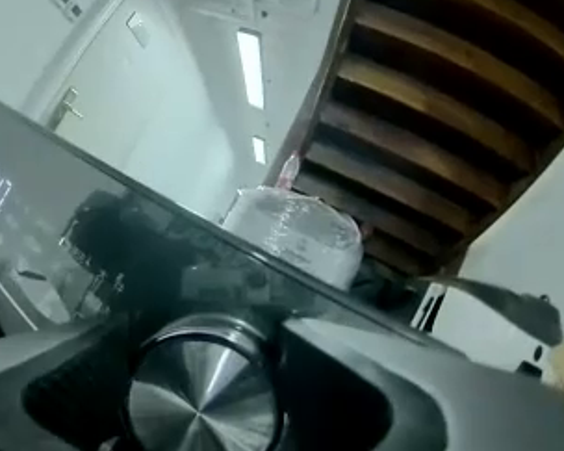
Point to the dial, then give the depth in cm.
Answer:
(205, 399), 8.5 cm

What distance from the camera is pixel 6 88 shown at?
0.83 m

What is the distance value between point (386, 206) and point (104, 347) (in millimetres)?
2024

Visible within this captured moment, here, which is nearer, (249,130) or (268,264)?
(268,264)

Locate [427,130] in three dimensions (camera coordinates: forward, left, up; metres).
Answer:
(1.469, -0.809, 0.483)

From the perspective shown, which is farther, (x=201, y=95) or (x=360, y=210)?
(x=201, y=95)

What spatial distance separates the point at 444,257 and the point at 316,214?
55.63 inches

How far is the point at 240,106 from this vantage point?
359.9cm

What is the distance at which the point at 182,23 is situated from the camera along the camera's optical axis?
1.83 m

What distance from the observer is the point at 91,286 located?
0.11 m

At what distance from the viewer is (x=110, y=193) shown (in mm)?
119

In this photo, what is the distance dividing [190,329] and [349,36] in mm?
1460

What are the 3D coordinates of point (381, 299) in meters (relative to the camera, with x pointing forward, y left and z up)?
(1.705, -0.594, -0.439)

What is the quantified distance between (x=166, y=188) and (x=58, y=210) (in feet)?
10.10

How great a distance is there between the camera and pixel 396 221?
1957 mm

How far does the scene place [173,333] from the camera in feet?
0.29

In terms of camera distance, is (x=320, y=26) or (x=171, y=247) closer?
(x=171, y=247)

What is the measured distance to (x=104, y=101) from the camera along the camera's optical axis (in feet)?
4.97
